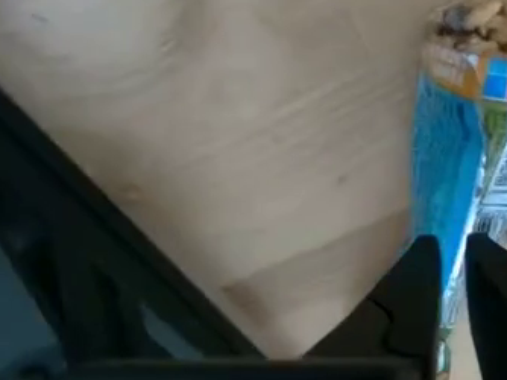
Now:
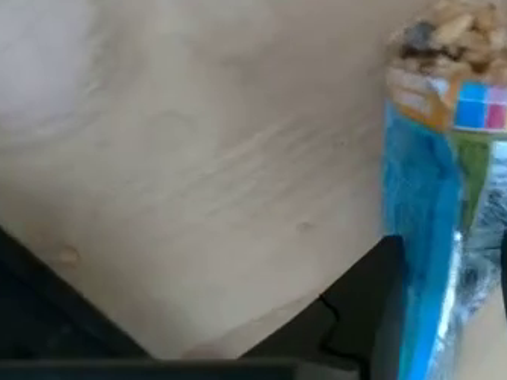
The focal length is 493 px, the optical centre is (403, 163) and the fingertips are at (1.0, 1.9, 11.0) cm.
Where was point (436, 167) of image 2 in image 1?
[462, 131]
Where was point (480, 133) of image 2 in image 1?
[503, 103]
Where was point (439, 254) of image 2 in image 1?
[460, 206]
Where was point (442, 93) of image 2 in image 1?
[474, 67]
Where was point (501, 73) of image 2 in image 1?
out of view
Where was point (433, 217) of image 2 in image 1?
[457, 174]
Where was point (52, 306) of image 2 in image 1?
[120, 238]
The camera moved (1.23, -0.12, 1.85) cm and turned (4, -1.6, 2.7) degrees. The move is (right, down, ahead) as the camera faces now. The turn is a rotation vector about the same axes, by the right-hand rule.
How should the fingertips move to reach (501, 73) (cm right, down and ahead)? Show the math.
Same point in image 1: out of view, so can't triangulate
Depth ≈ 10.2 cm
Right of the camera = (x - centre x) * depth / focal length = (501 - 403) * 10.2 / 493 = 2.0 cm
Down from the camera = (y - centre y) * depth / focal length = (73 - 163) * 10.2 / 493 = -1.9 cm
Offset = (right, down, depth) - fingertips = (2.0, -1.9, 10.2) - (1.0, 1.9, 11.0) = (1.0, -3.8, -0.8) cm
Would the fingertips close on that exact spot? no
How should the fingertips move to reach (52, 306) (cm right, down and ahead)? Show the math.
Same point in image 1: (120, 238)
Lens distortion: small
Corrected for the turn = (120, 238) rotated by (-4, 1.6, -2.7) degrees = (139, 285)
Shift in x = 139 - 52 = 87 px
Pixels from centre = 139 - 403 = -264 px
Depth = (focal length * move right - pixels from centre * move ahead) / shift = (493 * 1.23 - (-264) * 1.85) / 87 = (606.39 - (-488.4)) / 87 = 1094.79 / 87 = 12.6 cm
Right of the camera = (x - centre x) * depth / focal length = (52 - 403) * 12.6 / 493 = -9.0 cm
Down from the camera = (y - centre y) * depth / focal length = (306 - 163) * 12.6 / 493 = 3.7 cm
Offset = (right, down, depth) - fingertips = (-9.0, 3.7, 12.6) - (1.0, 1.9, 11.0) = (-10.0, 1.8, 1.6) cm
Would the fingertips close on that exact spot? no
